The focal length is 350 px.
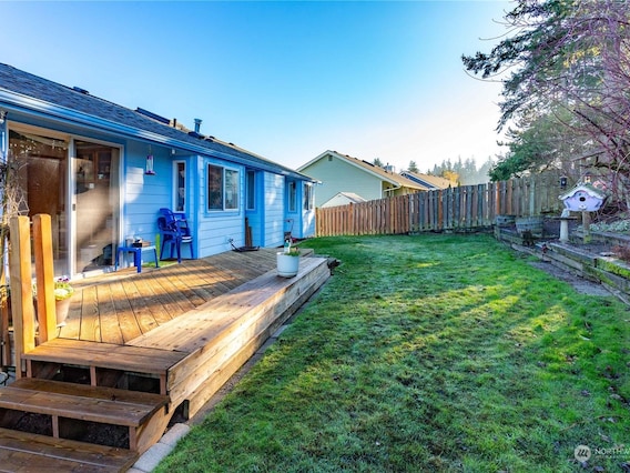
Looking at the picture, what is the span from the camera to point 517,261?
7.31m

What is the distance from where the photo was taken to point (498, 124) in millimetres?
13472

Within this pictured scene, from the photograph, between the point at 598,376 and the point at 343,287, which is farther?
the point at 343,287

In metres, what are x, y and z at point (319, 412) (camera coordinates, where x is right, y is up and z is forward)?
(0.03, -1.19, 2.33)

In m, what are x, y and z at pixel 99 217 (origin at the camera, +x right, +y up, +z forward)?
(-3.27, 0.29, 5.10)

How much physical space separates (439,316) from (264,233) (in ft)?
19.7

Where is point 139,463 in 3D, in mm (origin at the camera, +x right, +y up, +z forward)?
(-966, -1244, 1857)

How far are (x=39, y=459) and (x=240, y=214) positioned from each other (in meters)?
6.69

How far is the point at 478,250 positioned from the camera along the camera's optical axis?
355 inches

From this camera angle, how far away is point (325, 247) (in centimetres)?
1054

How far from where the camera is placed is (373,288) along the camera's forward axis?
221 inches

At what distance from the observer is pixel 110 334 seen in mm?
2725

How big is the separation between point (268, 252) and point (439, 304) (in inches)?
169

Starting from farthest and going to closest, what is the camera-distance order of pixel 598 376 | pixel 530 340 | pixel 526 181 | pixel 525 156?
pixel 525 156 → pixel 526 181 → pixel 530 340 → pixel 598 376

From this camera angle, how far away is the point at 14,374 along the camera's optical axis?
2.62 meters

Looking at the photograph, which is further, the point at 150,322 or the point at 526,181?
the point at 526,181

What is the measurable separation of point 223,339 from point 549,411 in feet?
7.76

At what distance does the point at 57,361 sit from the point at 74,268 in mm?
2977

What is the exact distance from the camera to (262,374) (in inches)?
114

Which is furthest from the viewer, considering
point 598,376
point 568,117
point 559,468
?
point 568,117

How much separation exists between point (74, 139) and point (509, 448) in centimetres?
572

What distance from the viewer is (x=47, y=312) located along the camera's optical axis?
2.52 m

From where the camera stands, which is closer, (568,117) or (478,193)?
(568,117)
